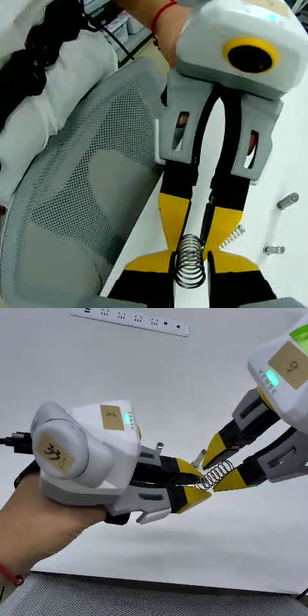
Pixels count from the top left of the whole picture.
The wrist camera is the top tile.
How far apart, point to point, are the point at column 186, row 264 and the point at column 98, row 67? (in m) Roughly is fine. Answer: It comes to 0.27 m.
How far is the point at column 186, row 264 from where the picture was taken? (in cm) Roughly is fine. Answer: I'd estimate 10 cm.
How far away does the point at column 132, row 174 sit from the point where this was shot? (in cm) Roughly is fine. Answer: Estimated at 37 cm.
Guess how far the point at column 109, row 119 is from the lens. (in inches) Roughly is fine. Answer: Roughly 12 in.
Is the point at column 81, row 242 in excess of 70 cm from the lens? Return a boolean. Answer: False
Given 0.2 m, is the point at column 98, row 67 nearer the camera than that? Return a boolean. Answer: False
